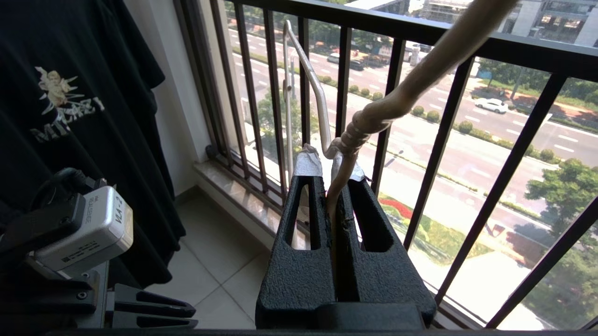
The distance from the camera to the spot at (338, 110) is 79.4 centimeters.
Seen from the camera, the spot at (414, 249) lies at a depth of 84.6 centimeters.
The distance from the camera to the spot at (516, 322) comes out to 72.8 centimeters.
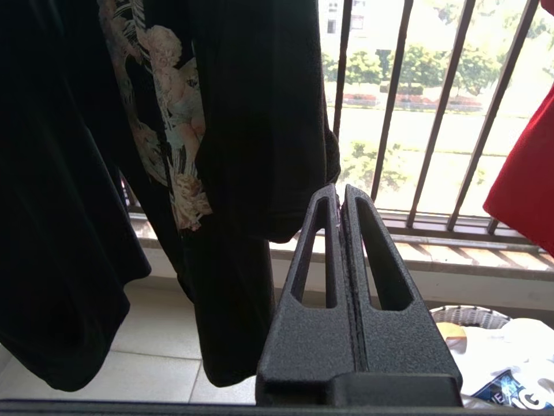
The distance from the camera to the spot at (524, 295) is 119.9 centimeters.
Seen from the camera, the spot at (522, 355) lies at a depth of 79.6 centimeters.
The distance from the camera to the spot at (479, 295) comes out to 123.2 centimeters.
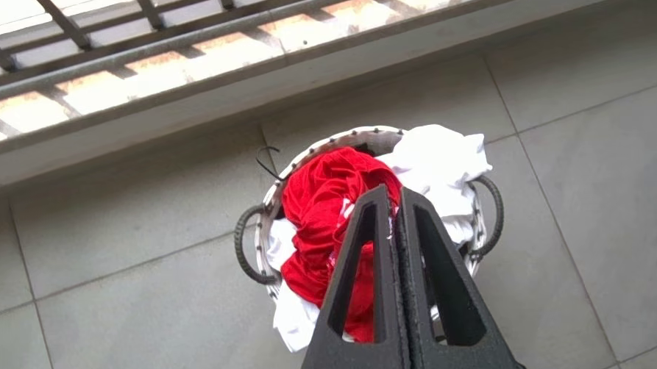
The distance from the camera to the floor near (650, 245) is 116.0 centimeters.
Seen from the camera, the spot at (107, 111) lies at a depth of 94.0 centimeters.
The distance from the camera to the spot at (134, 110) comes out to 97.1 centimeters.
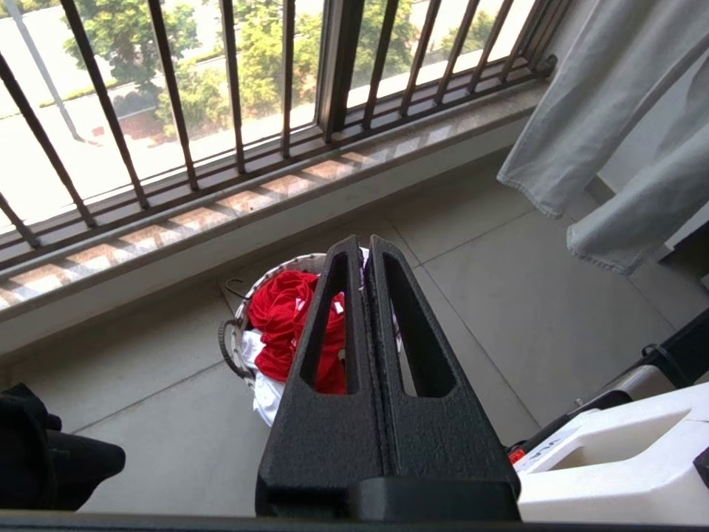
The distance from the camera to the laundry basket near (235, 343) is 102.3 centimeters.
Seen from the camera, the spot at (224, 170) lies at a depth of 124.3 centimeters.
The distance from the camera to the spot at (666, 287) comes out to 169.8 centimeters.
